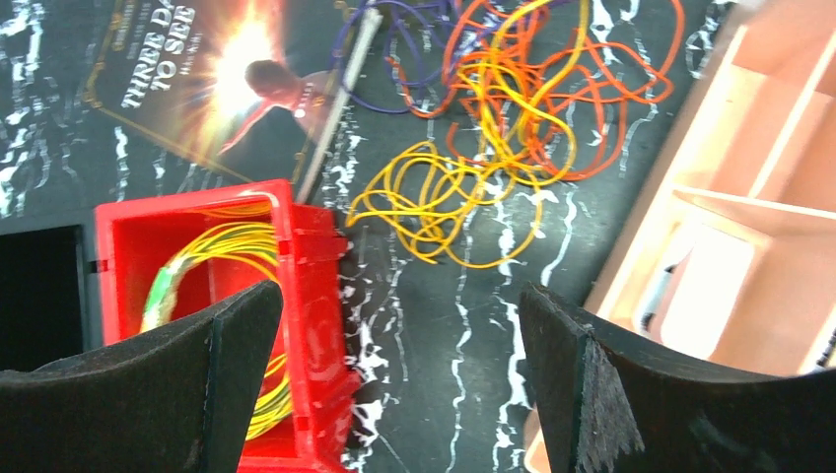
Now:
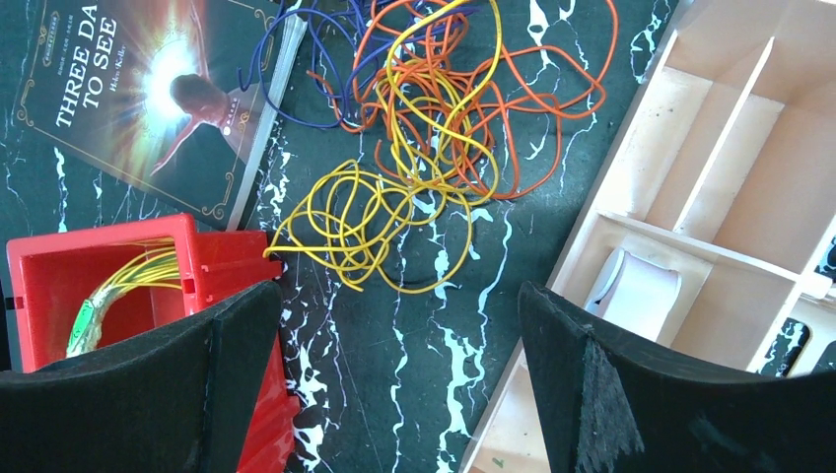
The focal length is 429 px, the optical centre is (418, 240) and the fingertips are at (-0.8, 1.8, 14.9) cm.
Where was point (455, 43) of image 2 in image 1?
[529, 38]
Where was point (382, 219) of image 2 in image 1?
[451, 198]
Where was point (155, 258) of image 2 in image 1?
[229, 230]
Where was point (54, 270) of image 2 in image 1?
[138, 236]
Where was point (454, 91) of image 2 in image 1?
[524, 81]
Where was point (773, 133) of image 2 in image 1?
[823, 122]
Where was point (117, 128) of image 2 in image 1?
[186, 110]
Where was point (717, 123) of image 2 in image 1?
[775, 113]
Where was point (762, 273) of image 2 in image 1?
out of view
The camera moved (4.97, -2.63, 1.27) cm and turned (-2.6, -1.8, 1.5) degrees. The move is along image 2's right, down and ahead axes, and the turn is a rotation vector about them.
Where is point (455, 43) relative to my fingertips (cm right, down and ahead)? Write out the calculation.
Match in image 1: (529, 38)
Lens distortion: small
Corrected for the turn = (529, 38) rotated by (2.6, 1.8, -1.5) degrees = (540, 9)
Shift in x = 540 - 455 = 85 px
Pixels from centre = 540 - 418 = 122 px
Depth = (focal length × move right - pixels from centre × move ahead) / shift = (429 × 4.97 - 122 × 1.27) / 85 = (2132.13 - 154.94) / 85 = 1977.19 / 85 = 23.3 cm
Right of the camera = (x - centre x) × depth / focal length = (455 - 418) × 23.3 / 429 = 2.0 cm
Down from the camera = (y - centre y) × depth / focal length = (43 - 240) × 23.3 / 429 = -10.7 cm
Offset = (right, down, depth) - fingertips = (2.0, -10.7, 23.3) - (-0.8, 1.8, 14.9) = (2.8, -12.5, 8.4) cm
Is that point where the fingertips would close? no
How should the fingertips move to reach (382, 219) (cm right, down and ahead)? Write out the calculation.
Match in image 1: (451, 198)
Lens distortion: small
Corrected for the turn = (451, 198) rotated by (2.6, 1.8, -1.5) degrees = (463, 177)
Shift in x = 463 - 382 = 81 px
Pixels from centre = 463 - 418 = 45 px
Depth = (focal length × move right - pixels from centre × move ahead) / shift = (429 × 4.97 - 45 × 1.27) / 81 = (2132.13 - 57.15) / 81 = 2074.98 / 81 = 25.6 cm
Right of the camera = (x - centre x) × depth / focal length = (382 - 418) × 25.6 / 429 = -2.1 cm
Down from the camera = (y - centre y) × depth / focal length = (219 - 240) × 25.6 / 429 = -1.3 cm
Offset = (right, down, depth) - fingertips = (-2.1, -1.3, 25.6) - (-0.8, 1.8, 14.9) = (-1.3, -3.1, 10.7) cm
Is that point where the fingertips would close? no
